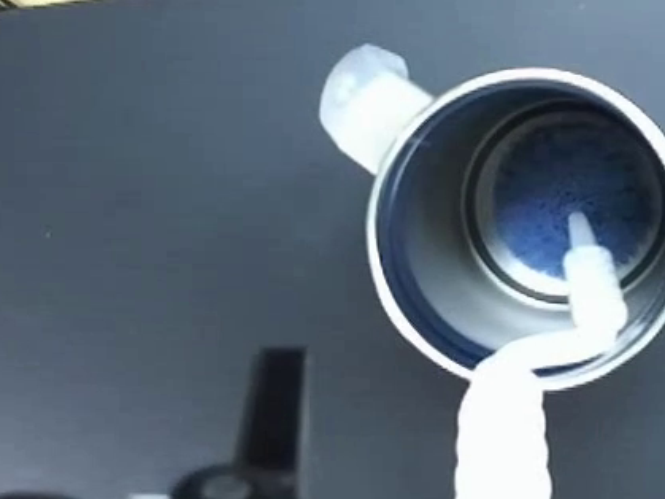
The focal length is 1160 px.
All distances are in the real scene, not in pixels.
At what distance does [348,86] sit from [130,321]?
0.530 ft

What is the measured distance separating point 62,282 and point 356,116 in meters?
0.17

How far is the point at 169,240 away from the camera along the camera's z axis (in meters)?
0.57

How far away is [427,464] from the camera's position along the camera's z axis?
0.55 metres

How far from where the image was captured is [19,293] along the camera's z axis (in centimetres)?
59.7

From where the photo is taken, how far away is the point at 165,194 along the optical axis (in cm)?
57.4

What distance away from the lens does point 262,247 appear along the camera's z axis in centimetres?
56.3

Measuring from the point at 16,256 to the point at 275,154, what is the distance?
147 mm

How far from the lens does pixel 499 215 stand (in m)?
0.46

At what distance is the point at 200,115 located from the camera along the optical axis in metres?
0.57

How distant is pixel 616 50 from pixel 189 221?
217 millimetres

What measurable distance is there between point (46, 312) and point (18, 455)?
7.8 centimetres

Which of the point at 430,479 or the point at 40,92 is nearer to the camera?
the point at 430,479

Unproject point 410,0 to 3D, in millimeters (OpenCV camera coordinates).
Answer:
(36, -114, 538)

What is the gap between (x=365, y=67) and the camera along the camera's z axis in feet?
1.76

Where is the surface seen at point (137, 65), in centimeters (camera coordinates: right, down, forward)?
(-9.5, -9.0, 57.4)

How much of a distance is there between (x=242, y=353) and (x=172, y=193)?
0.09 meters

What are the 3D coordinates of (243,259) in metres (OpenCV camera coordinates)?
(-0.043, 0.005, 0.567)

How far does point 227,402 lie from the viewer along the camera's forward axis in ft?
1.88
